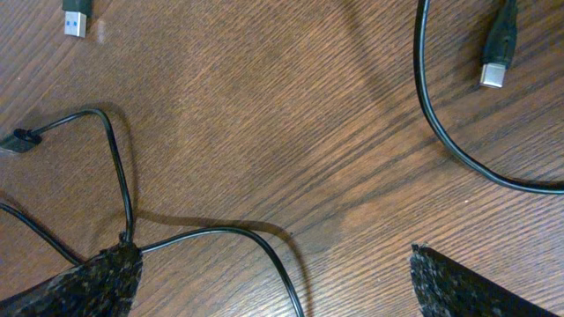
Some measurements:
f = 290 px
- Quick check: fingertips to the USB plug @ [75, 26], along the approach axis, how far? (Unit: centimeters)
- About 10.6 cm.
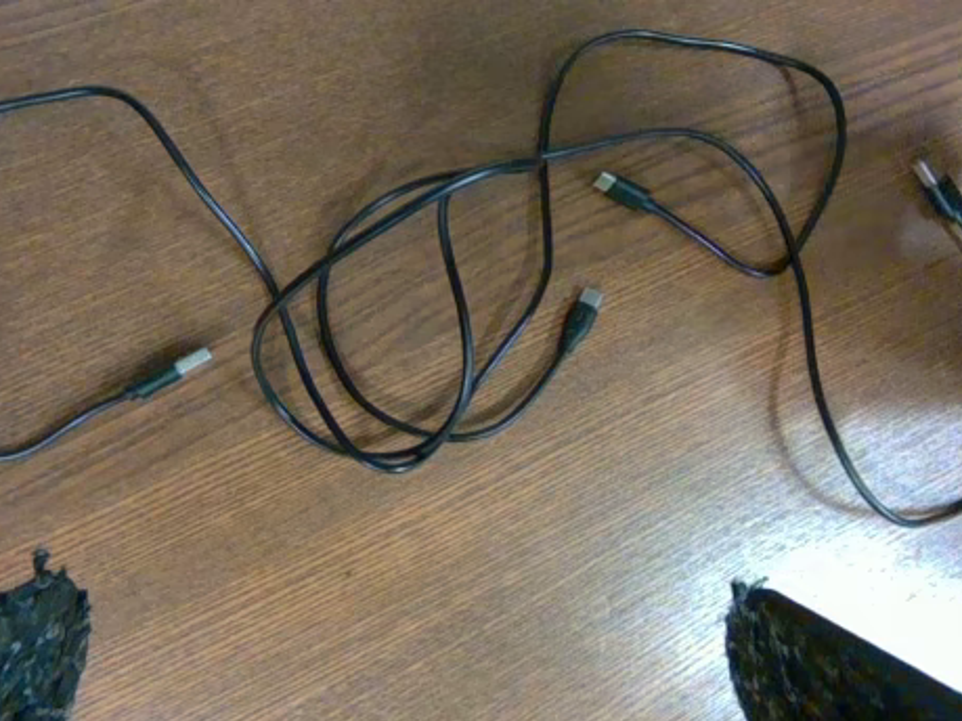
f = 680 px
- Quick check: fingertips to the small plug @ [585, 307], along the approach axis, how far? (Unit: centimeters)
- About 19.3 cm.
